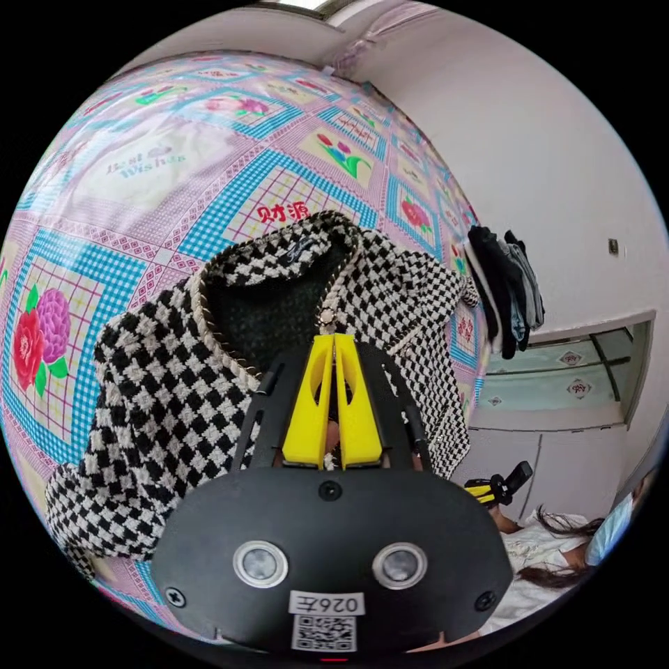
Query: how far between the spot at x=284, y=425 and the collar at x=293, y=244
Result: That's roughly 7.7in.
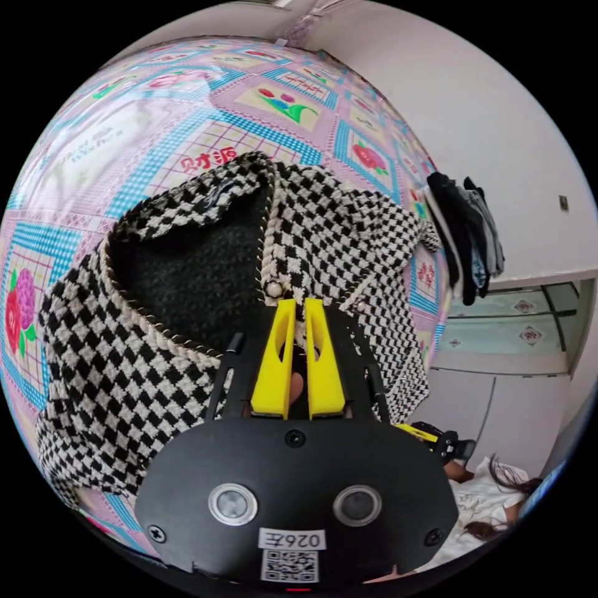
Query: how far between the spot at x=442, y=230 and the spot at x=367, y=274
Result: That's roughly 21.8in.
